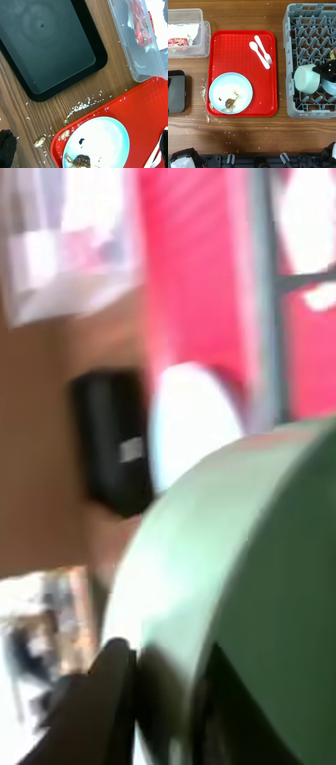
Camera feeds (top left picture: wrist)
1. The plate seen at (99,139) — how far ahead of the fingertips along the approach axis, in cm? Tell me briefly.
21.2 centimetres.
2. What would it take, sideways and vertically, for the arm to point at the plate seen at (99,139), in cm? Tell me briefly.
Shift it 2.9 centimetres right and 22.3 centimetres down.
